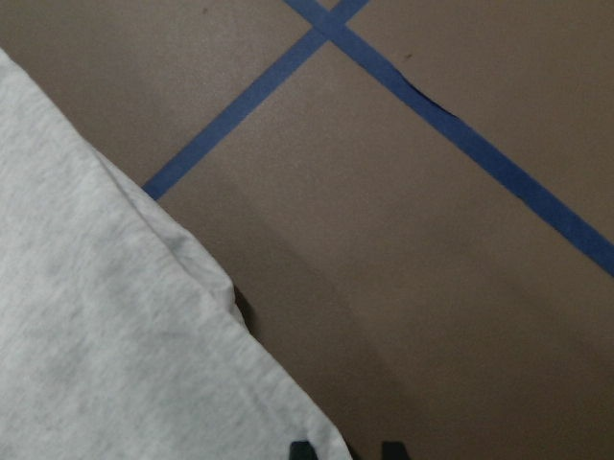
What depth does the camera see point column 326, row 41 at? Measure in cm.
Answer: Its depth is about 20.4 centimeters.
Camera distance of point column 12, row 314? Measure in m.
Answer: 0.176 meters or so.
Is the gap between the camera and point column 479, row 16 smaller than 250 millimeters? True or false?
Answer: True
